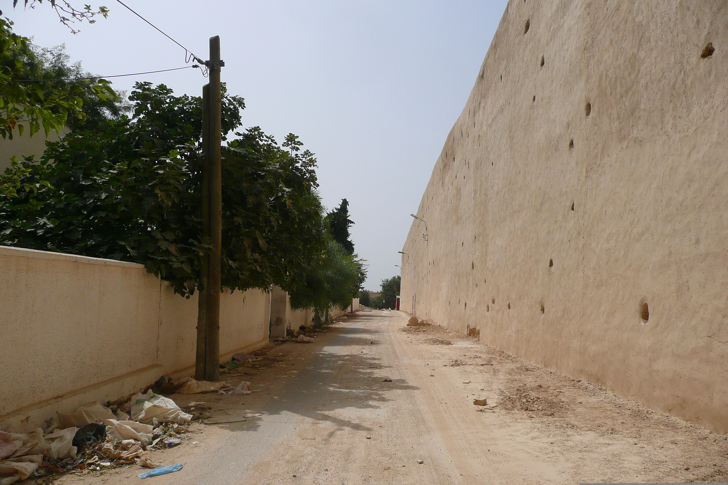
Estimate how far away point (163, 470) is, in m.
3.99
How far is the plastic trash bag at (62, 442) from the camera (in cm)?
430.9
